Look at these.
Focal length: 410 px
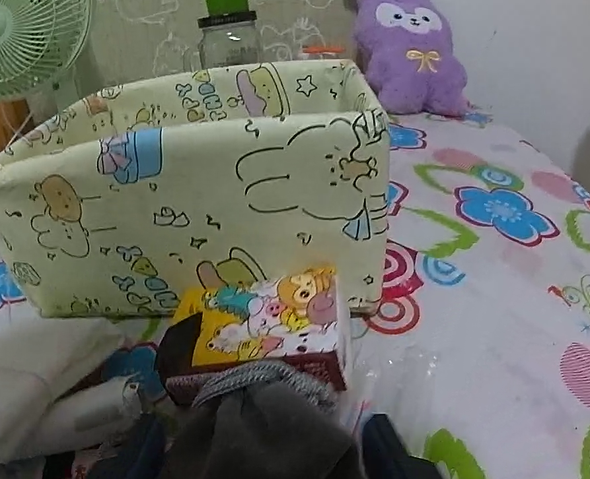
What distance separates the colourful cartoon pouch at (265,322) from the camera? 14.9 cm
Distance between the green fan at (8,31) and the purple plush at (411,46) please 46.4 cm
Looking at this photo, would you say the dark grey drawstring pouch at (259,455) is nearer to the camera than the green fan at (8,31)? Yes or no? Yes
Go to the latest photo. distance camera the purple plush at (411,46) 46.0 cm
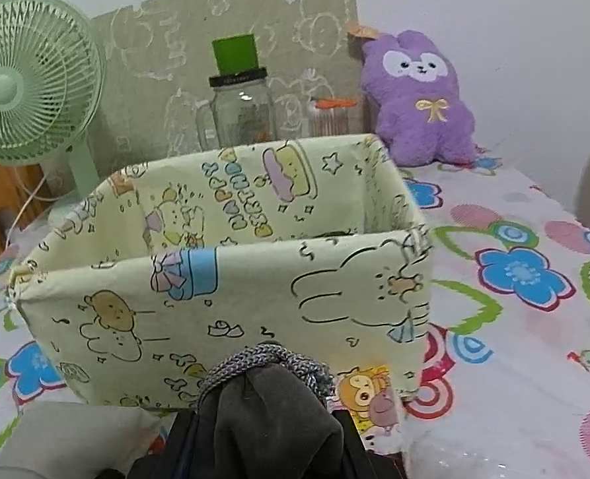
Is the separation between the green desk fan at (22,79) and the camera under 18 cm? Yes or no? No
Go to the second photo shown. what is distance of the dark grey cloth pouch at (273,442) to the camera 8.8 cm
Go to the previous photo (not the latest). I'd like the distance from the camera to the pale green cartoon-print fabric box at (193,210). 15.8 cm
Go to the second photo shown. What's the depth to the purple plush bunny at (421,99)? 48.1 cm
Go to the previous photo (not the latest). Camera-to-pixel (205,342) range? 14.7 cm
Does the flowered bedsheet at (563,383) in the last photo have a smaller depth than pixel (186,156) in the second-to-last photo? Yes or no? No
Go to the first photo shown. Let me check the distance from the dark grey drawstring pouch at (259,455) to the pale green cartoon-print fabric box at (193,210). 10.1 cm
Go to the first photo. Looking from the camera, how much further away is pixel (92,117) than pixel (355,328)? 7.9 cm
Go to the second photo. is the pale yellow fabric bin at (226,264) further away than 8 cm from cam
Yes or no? Yes
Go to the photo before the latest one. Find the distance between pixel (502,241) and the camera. 24.0 cm
